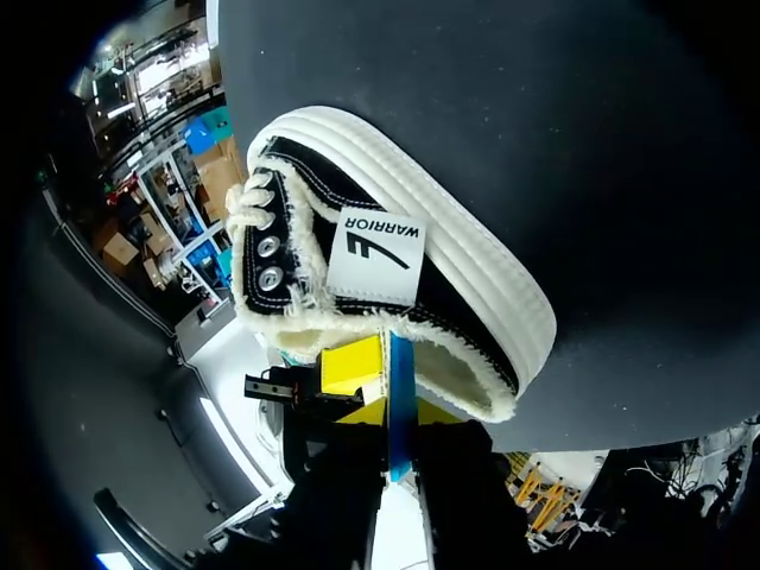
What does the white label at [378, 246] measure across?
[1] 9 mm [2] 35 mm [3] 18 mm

2

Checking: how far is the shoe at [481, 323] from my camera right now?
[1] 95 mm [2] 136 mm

1

